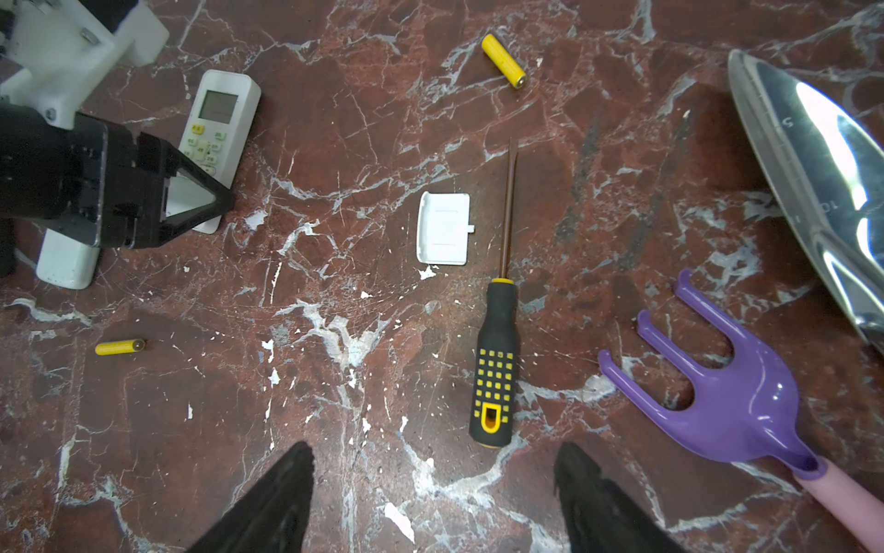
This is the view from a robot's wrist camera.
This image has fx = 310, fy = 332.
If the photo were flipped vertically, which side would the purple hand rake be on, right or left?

right

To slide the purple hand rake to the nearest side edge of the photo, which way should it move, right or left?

right

